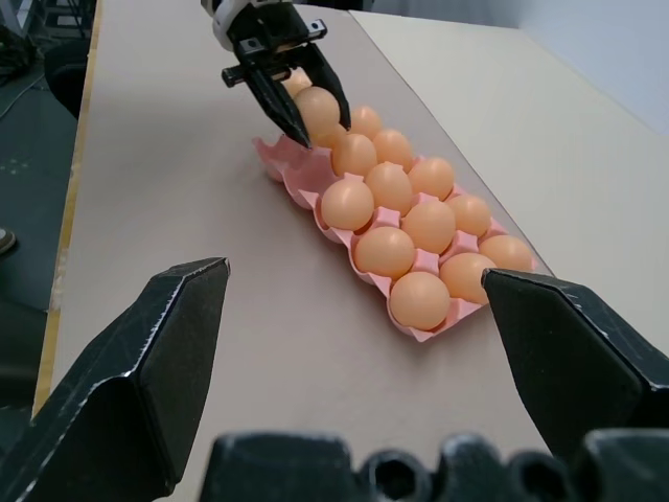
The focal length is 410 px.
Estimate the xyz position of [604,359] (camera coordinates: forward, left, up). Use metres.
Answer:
(0.063, -0.042, -0.017)

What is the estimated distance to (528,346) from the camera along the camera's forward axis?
0.082 meters

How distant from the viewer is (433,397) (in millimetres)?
258

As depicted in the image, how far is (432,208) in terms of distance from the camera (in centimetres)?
31.0

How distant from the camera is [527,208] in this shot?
42.4 cm

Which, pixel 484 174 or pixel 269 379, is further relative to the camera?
pixel 484 174

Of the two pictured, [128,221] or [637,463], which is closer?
[637,463]

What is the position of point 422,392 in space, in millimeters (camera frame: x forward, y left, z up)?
(260, -59, -91)

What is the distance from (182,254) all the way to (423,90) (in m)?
0.418

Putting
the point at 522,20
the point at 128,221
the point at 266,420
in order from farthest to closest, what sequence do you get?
the point at 522,20, the point at 128,221, the point at 266,420

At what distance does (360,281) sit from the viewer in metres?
0.317

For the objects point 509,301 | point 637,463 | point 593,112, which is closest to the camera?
point 637,463

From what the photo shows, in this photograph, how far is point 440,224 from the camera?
0.305m

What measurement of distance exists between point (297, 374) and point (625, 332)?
209 millimetres

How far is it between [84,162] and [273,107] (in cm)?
18.3

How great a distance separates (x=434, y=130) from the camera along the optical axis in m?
0.496

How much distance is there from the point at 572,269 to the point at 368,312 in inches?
8.22

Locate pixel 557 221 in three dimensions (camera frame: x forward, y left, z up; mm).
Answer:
(418, -234, 28)

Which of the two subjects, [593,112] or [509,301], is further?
[593,112]

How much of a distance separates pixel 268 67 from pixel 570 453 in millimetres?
303

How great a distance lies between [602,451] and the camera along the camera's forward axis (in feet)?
0.163

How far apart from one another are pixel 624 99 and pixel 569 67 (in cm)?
12.3

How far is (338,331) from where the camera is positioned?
0.281 meters
